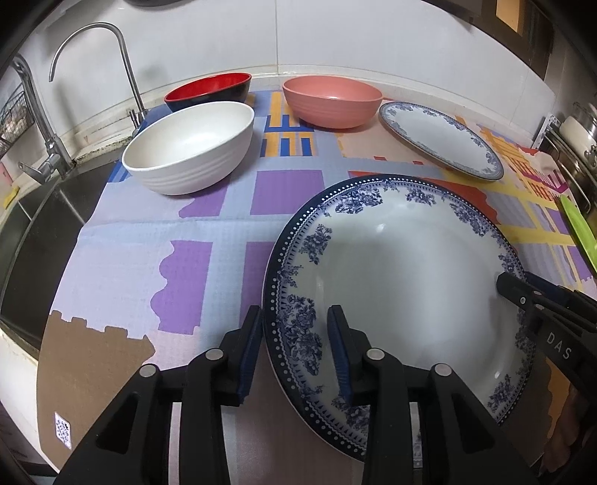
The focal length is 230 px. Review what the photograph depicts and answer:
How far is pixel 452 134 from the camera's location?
0.28 meters

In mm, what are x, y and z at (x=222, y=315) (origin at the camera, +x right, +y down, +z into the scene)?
(-44, 37, 128)

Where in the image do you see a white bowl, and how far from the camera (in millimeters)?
(190, 149), 207 millimeters

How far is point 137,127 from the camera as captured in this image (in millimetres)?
243

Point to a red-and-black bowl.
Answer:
(209, 90)

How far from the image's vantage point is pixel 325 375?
0.10m

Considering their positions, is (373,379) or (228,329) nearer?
(373,379)

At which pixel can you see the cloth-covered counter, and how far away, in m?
(149, 261), 0.147 m

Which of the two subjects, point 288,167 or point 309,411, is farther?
point 288,167

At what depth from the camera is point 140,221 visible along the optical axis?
0.17 meters

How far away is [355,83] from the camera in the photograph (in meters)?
0.25

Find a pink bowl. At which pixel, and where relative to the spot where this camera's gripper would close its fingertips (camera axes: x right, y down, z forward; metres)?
(332, 100), offset (0.038, -0.189, 0.062)

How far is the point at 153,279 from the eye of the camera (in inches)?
5.47

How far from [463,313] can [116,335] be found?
9.38 inches

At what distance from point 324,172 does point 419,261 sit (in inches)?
4.56

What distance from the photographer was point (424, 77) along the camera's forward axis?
0.933 feet

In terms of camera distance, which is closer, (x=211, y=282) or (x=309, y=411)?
(x=309, y=411)

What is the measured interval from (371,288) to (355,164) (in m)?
0.13

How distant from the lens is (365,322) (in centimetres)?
12.4

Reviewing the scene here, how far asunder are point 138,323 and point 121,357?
0.03m

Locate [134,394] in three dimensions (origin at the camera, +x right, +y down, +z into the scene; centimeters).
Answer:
(-5.3, 4.7, 5.1)
